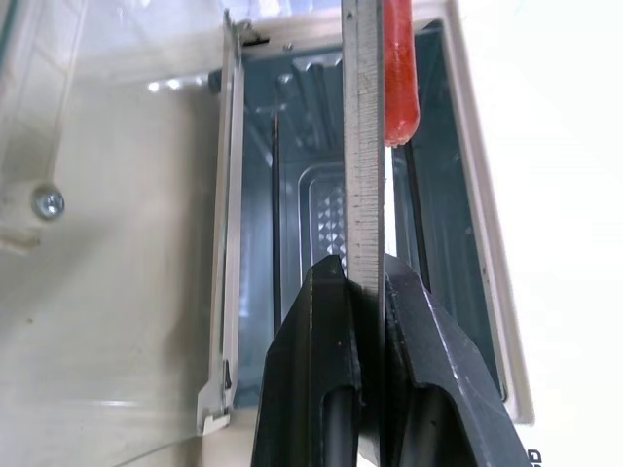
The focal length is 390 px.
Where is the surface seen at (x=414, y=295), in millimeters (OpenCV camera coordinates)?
(19, 11, 69)

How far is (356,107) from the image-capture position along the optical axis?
6.8 cm

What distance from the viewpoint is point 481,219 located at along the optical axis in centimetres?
24.5

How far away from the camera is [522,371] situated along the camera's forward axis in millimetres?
219

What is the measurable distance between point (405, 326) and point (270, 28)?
306 millimetres

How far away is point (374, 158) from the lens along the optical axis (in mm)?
65

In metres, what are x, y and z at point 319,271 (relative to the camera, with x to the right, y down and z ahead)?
(0.003, 0.008, 0.078)

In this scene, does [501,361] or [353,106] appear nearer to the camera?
[353,106]

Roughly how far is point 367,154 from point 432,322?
31 millimetres

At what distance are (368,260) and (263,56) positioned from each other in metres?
0.296

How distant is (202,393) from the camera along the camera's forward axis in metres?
0.227

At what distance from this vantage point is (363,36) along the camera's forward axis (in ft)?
0.218

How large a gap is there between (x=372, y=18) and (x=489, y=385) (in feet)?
0.207

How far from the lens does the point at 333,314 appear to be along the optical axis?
0.066m

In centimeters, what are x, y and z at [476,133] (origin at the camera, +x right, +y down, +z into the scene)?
(11.6, -6.8, 26.1)

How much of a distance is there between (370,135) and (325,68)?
1.013 ft

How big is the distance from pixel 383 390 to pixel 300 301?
0.021 m

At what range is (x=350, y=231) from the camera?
0.070 meters

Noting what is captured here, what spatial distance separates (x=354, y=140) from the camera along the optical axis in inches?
2.69
